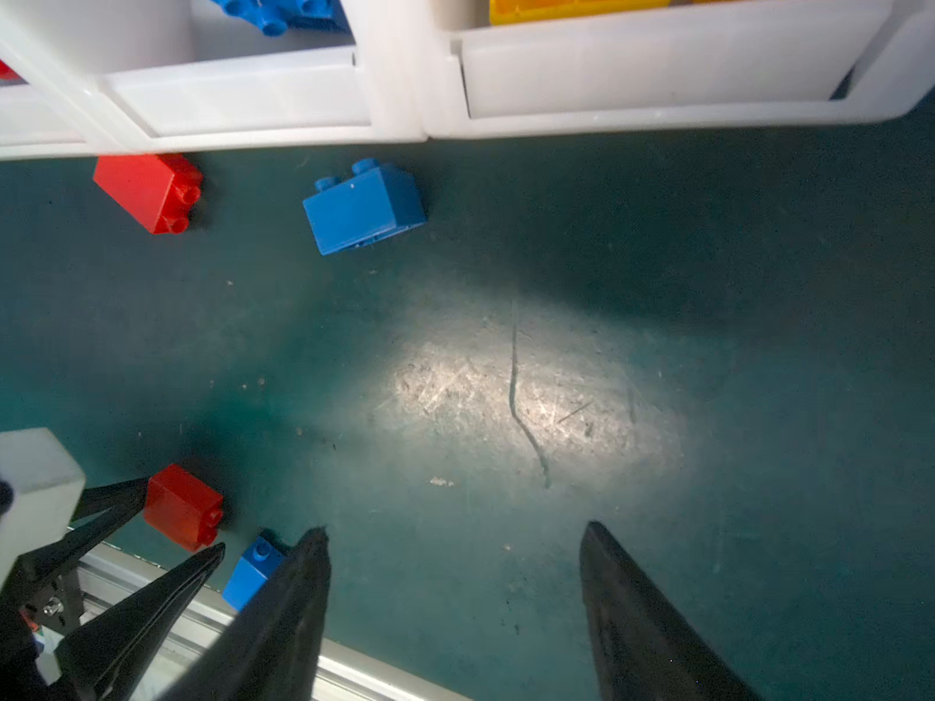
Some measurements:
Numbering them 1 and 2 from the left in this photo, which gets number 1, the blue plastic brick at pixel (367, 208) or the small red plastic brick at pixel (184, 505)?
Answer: the small red plastic brick
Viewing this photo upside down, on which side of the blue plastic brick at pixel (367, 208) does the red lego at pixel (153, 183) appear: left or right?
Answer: right
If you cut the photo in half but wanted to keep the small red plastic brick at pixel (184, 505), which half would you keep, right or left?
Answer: left
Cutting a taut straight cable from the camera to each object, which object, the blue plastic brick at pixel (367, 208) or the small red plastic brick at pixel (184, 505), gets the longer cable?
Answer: the small red plastic brick
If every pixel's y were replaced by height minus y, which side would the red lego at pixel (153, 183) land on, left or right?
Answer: left
